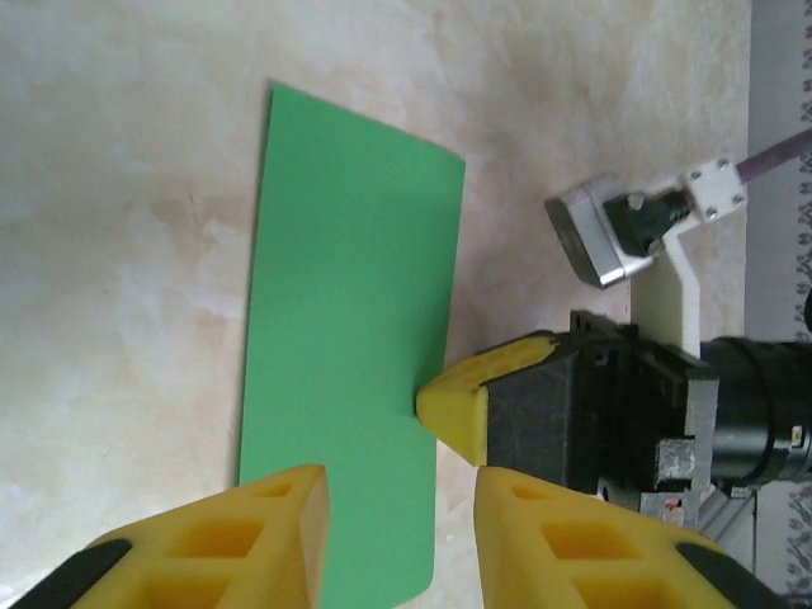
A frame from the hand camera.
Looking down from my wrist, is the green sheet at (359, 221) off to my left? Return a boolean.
true
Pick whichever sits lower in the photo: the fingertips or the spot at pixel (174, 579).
the spot at pixel (174, 579)
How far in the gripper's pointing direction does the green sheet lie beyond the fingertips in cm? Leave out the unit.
12.3
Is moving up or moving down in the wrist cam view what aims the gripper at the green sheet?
up
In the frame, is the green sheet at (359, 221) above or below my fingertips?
above
